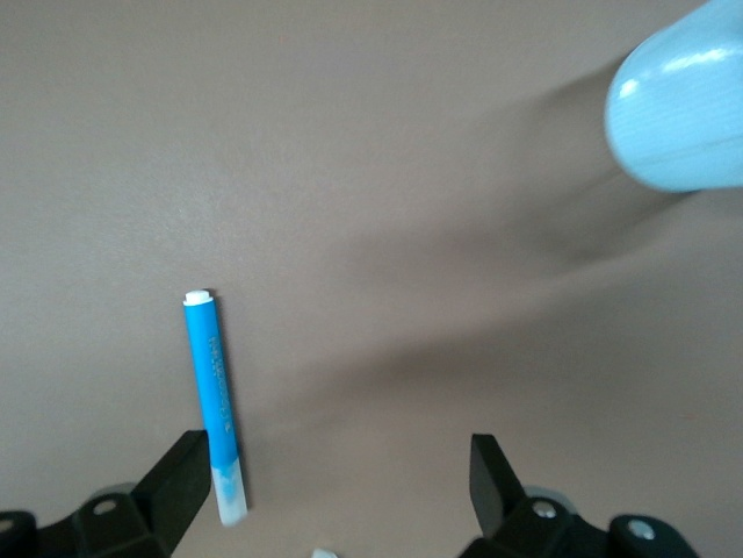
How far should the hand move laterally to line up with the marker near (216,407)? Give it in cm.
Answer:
7.5 cm to the left.
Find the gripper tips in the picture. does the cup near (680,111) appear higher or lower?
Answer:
In the picture, the cup near (680,111) appears higher than the gripper tips.
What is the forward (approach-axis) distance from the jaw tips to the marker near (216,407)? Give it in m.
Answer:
It's 0.081 m.
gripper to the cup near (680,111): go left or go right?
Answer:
The cup near (680,111)? right.
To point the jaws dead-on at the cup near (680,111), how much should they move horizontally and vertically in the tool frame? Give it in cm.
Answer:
Move 13.0 cm to the right and 12.4 cm up.
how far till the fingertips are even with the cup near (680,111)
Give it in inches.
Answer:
0.9 in.
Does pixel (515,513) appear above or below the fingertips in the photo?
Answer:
Pixel (515,513) appears below the fingertips in the photo.
